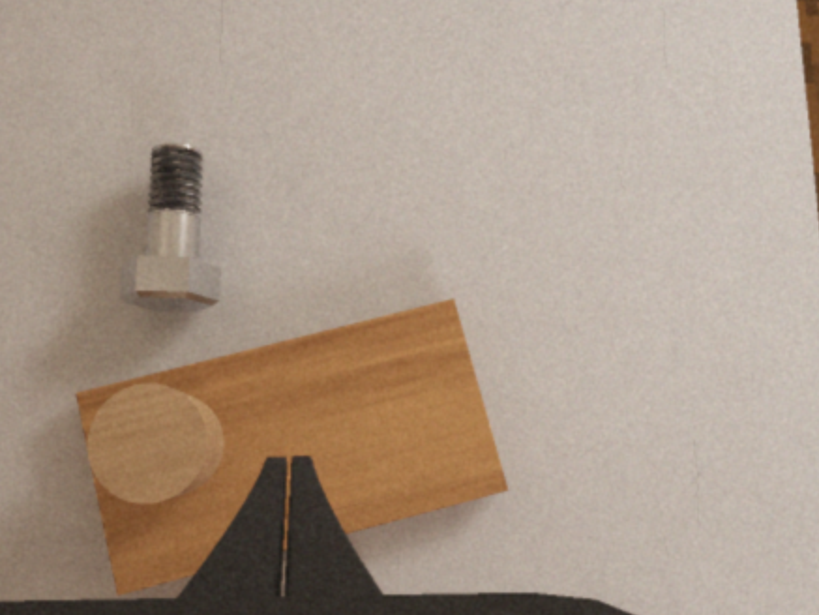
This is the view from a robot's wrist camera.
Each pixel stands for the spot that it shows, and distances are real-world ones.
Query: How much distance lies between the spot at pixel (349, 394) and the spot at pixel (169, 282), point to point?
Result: 2.9 in
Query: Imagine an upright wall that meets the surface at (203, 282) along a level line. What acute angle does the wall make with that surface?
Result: 30°
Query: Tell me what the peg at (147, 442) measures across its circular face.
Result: 1.4 in
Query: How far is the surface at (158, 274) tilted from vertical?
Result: 90°
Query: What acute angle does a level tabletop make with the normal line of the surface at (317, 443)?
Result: 90°
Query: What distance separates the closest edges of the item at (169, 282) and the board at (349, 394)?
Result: 0.7 in
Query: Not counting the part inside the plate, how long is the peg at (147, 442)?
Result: 1.7 in
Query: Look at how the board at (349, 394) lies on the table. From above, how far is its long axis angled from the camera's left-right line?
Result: 15°
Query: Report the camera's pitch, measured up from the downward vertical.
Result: 12°
